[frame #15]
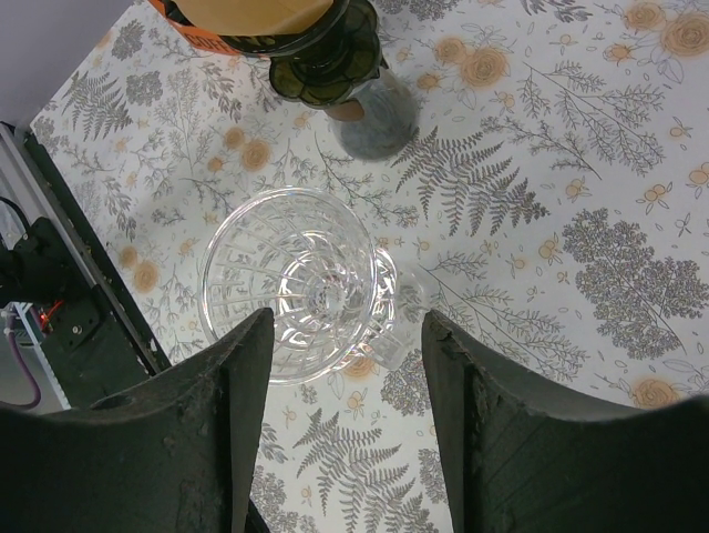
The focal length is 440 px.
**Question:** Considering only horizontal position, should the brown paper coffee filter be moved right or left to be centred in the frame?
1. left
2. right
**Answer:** 2

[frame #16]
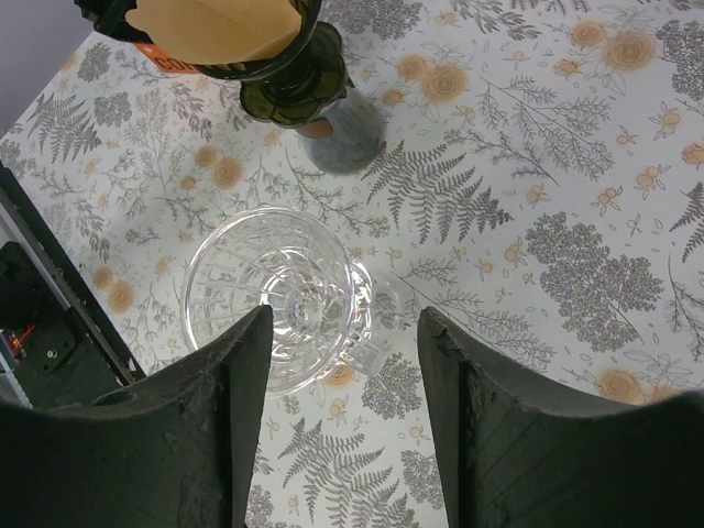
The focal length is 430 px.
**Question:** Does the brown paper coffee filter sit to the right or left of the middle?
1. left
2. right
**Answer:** 1

